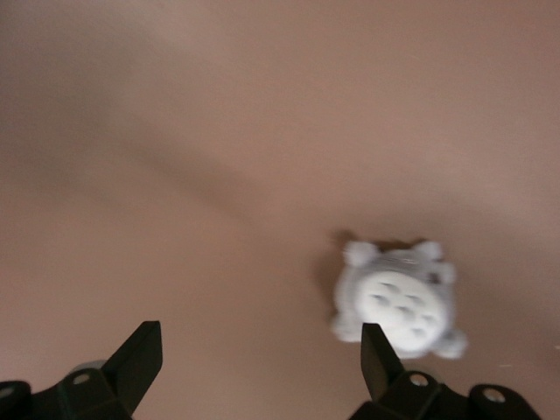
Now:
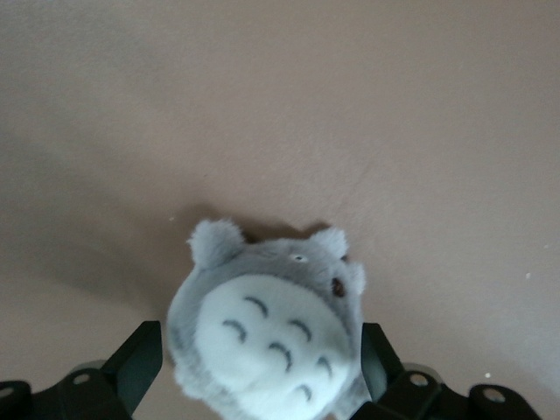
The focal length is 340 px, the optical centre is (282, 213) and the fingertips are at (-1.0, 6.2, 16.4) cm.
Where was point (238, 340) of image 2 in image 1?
[379, 306]
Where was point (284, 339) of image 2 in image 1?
[406, 304]
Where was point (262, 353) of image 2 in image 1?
[396, 311]
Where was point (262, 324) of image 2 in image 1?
[393, 296]
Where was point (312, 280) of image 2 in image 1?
[418, 273]
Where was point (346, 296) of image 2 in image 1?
[441, 284]
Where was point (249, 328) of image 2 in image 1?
[387, 298]
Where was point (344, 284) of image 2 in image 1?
[439, 276]
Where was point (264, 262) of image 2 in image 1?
[390, 264]
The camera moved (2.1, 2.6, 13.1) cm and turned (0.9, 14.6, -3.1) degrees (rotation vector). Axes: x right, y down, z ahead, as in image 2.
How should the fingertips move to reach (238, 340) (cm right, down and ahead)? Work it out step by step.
Same point in image 1: (379, 306)
Lens distortion: small
Without the rotation = (379, 306) rotated by (-0.9, -14.6, 3.1) degrees = (285, 311)
Parallax in x = 285 - 238 = 47 px
Pixels from centre = 285 - 282 = 3 px
Depth = (focal length * move right - pixels from centre * move ahead) / parallax = (340 * 2.1 - 3 * 13.1) / 47 = (714 - 39.3) / 47 = 674.7 / 47 = 14.4 cm
Right of the camera = (x - centre x) * depth / focal length = (238 - 282) * 14.4 / 340 = -1.9 cm
Down from the camera = (y - centre y) * depth / focal length = (340 - 213) * 14.4 / 340 = 5.4 cm
Offset = (right, down, depth) - fingertips = (-1.9, 5.4, 14.4) - (-1.0, 6.2, 16.4) = (-0.9, -0.8, -2.0) cm
Would closing now pinch that exact spot? maybe
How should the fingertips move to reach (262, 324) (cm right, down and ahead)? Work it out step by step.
Same point in image 1: (393, 296)
Lens distortion: small
Without the rotation = (393, 296) rotated by (-0.9, -14.6, 3.1) degrees = (298, 301)
Parallax in x = 298 - 262 = 36 px
Pixels from centre = 298 - 282 = 16 px
Depth = (focal length * move right - pixels from centre * move ahead) / parallax = (340 * 2.1 - 16 * 13.1) / 36 = (714 - 209.6) / 36 = 504.4 / 36 = 14.0 cm
Right of the camera = (x - centre x) * depth / focal length = (262 - 282) * 14.0 / 340 = -0.8 cm
Down from the camera = (y - centre y) * depth / focal length = (324 - 213) * 14.0 / 340 = 4.6 cm
Offset = (right, down, depth) - fingertips = (-0.8, 4.6, 14.0) - (-1.0, 6.2, 16.4) = (0.2, -1.6, -2.4) cm
Would closing now pinch that exact spot? no
